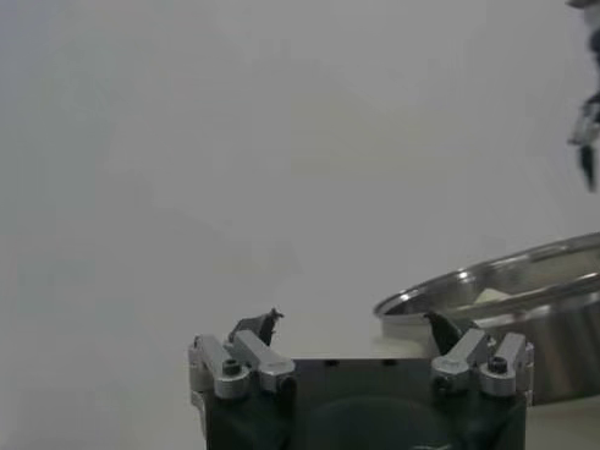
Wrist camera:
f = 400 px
Which is further into the scene, the surface at <53, 131> or the surface at <500, 144>?

My answer is the surface at <500, 144>.

I need to know: is the surface at <587, 372> over 400 mm from the camera? (yes/no)

No

Quick check: how far is the surface at <495, 275> from the surface at <53, 131>?

That's roughly 706 mm.

Answer this for the image: the surface at <495, 157> closer to the camera than the surface at <495, 275>? (yes/no)

No

